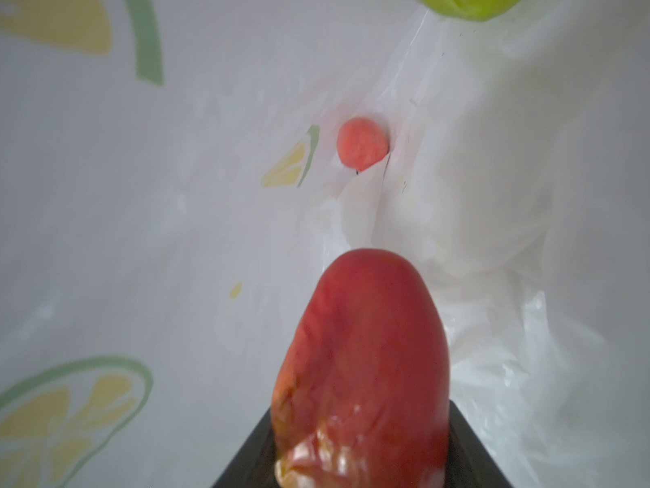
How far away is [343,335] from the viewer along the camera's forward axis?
2.95 inches

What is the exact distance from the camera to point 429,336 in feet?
0.243

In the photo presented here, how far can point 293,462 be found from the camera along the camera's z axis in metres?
0.069

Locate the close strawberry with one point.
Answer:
[361, 371]

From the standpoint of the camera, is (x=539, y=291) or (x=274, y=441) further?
(x=539, y=291)

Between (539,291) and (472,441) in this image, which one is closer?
(472,441)

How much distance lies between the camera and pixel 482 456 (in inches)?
2.46

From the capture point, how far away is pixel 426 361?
0.234ft

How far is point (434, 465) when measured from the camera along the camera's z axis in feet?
0.217

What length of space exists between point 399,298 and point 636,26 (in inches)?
4.26

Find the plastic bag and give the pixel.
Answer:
[108, 212]

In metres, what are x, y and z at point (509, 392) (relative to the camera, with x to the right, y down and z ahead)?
(0.090, 0.068, 0.125)

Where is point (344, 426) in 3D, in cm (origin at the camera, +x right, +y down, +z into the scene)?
(0.5, 4.2, 6.6)

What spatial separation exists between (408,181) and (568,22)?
0.330 feet

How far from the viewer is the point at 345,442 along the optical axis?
0.213ft

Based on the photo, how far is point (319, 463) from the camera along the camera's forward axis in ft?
0.218

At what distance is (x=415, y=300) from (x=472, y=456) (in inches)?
1.45
